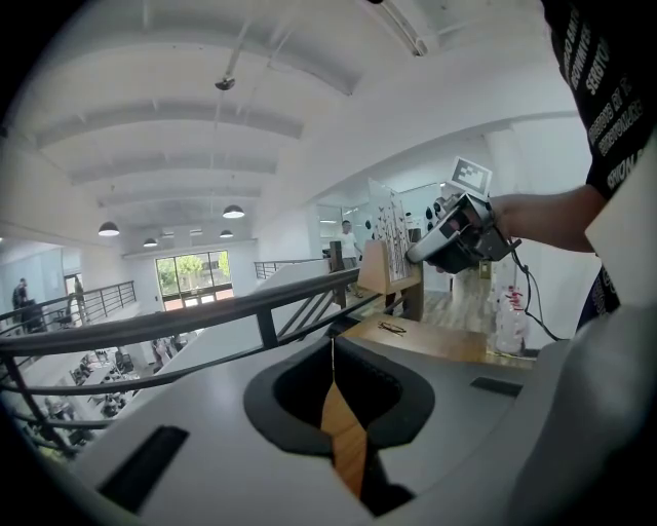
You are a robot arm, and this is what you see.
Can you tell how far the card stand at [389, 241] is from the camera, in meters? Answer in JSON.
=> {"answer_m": 0.21}
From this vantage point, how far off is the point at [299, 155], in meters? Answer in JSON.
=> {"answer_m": 2.93}
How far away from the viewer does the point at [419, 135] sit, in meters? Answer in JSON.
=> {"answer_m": 1.29}
